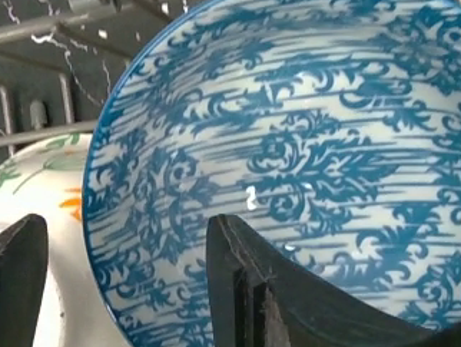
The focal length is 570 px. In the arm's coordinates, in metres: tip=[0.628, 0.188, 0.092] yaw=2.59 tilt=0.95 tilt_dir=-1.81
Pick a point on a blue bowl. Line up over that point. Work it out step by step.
Blue bowl: pixel (342, 171)
Spot straight below the gripper: (135, 223)
Gap right in the picture: about 0.052 m
Gap up in the picture: about 0.014 m
Picture right, in the arm's axes = (cos(yaw), sin(yaw)) = (cos(2.59), sin(2.59)) = (-0.852, 0.524)
Picture up, in the arm's axes = (-sin(yaw), cos(yaw)) = (-0.524, -0.852)
Move = gap right * picture right + gap up * picture up = 0.052 * (-0.852, 0.524) + 0.014 * (-0.524, -0.852) = (-0.052, 0.015) m
Target = tip + move = (0.628, 0.188) + (-0.052, 0.015) = (0.576, 0.203) m
Distance to move = sqrt((-0.052)^2 + 0.015^2) = 0.054 m
Lined up before moving (within 0.02 m)? 0.054 >= 0.02, so no
